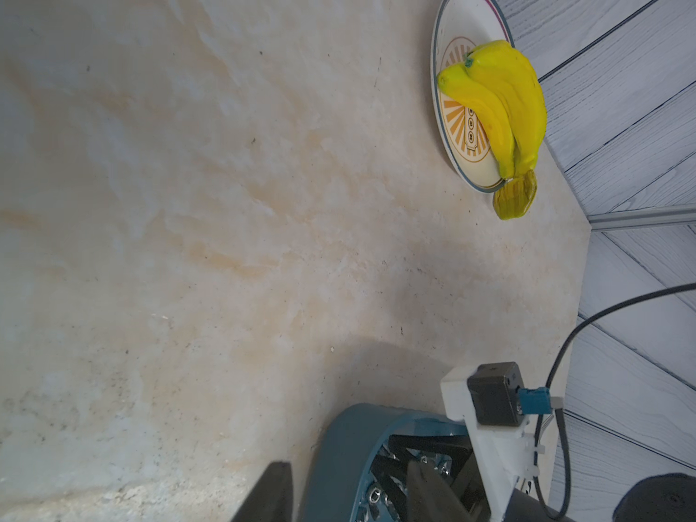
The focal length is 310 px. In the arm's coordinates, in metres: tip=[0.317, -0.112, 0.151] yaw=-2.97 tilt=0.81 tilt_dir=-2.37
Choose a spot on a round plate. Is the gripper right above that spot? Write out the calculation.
Round plate: at (471, 24)
Going straight down, the gripper lands at: (197, 365)
Gap right in the image ~ 0.294 m
Gap up in the image ~ 0.319 m
Image right, in the arm's axes = (cos(yaw), sin(yaw)) = (cos(-2.97), sin(-2.97)) = (-0.985, -0.171)
Image up, in the arm's axes = (-sin(yaw), cos(yaw)) = (0.171, -0.985)
Move = gap right * image right + gap up * image up = 0.294 * (-0.985, -0.171) + 0.319 * (0.171, -0.985) = (-0.235, -0.364) m
Target = tip + move = (0.317, -0.112) + (-0.235, -0.364) = (0.082, -0.476) m
Distance to move = sqrt((-0.235)**2 + (-0.364)**2) = 0.433 m
Lined up (within 0.02 m)? 0.433 >= 0.02, so no
